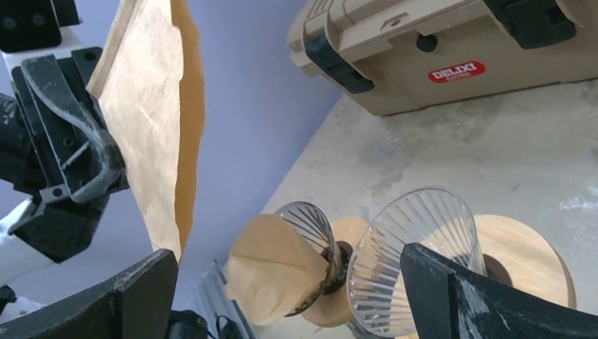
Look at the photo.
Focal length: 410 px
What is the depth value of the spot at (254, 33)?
approx. 0.787 m
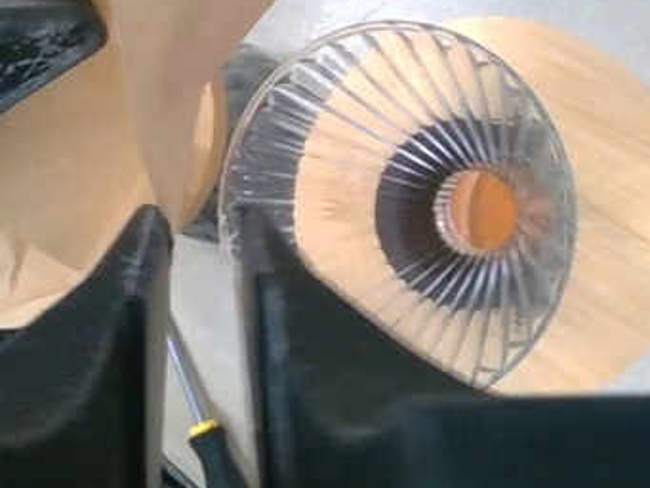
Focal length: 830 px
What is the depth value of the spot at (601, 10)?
approx. 0.377 m
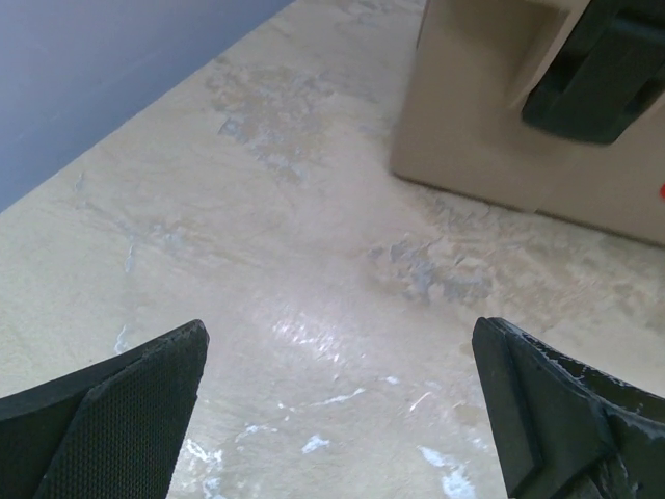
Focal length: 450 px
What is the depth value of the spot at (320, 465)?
approx. 0.212 m
